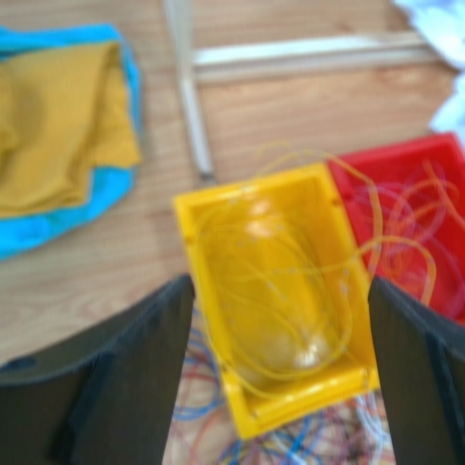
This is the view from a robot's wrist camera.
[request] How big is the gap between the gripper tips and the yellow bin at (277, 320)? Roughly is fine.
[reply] 22 cm
